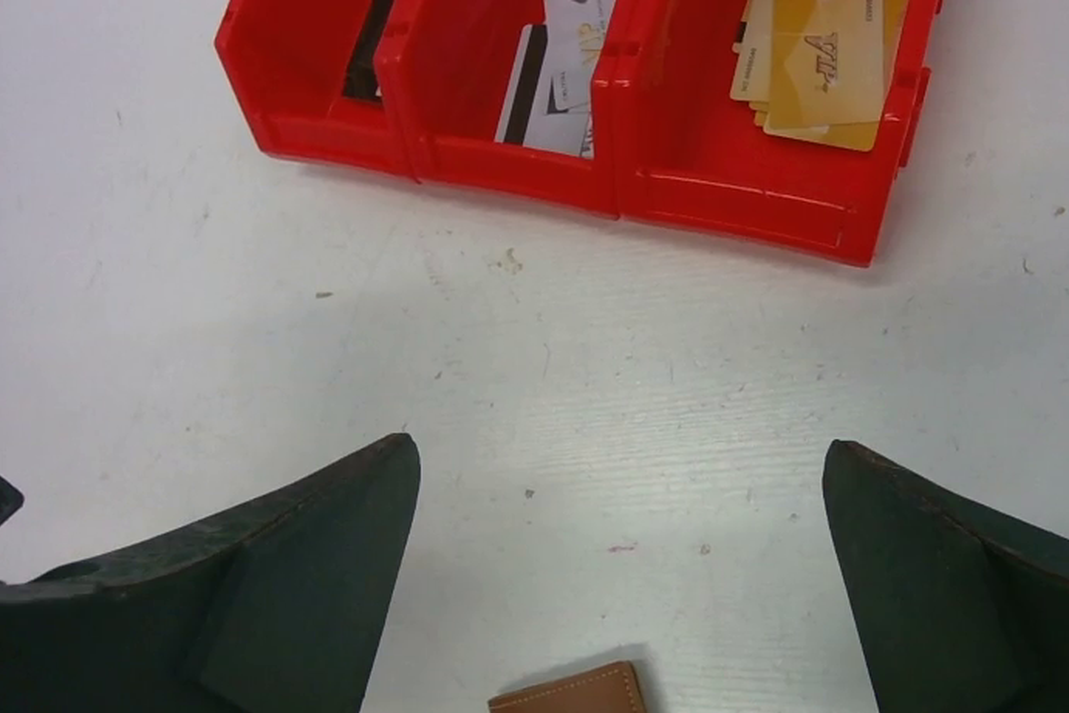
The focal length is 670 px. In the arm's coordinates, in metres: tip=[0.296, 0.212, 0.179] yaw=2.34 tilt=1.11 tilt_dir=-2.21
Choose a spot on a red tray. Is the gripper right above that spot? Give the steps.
Red tray: at (407, 132)
Going straight down, the gripper lands at: (737, 484)
Gap right in the image ≈ -0.156 m
Gap up in the image ≈ 0.179 m
Image right, in the arm's axes = (cos(yaw), sin(yaw)) = (cos(2.34), sin(2.34)) = (-0.696, 0.718)
Image up, in the arm's axes = (-sin(yaw), cos(yaw)) = (-0.718, -0.696)
Move = gap right × image right + gap up × image up = -0.156 × (-0.696, 0.718) + 0.179 × (-0.718, -0.696) = (-0.020, -0.237) m
Target = tip + move = (0.296, 0.212) + (-0.020, -0.237) = (0.276, -0.025) m
Length of the move = √((-0.020)² + (-0.237)²) = 0.238 m
Lined up (within 0.02 m)? 0.238 ≥ 0.02, so no
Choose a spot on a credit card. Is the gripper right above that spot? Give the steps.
Credit card: at (826, 65)
Going straight down, the gripper lands at: (737, 484)
Gap right in the image ≈ 0.053 m
Gap up in the image ≈ 0.203 m
Image right, in the arm's axes = (cos(yaw), sin(yaw)) = (cos(2.34), sin(2.34)) = (-0.696, 0.718)
Image up, in the arm's axes = (-sin(yaw), cos(yaw)) = (-0.718, -0.696)
Move = gap right × image right + gap up × image up = 0.053 × (-0.696, 0.718) + 0.203 × (-0.718, -0.696) = (-0.183, -0.103) m
Target = tip + move = (0.296, 0.212) + (-0.183, -0.103) = (0.113, 0.109) m
Length of the move = √((-0.183)² + (-0.103)²) = 0.210 m
Lined up (within 0.02 m)? 0.210 ≥ 0.02, so no
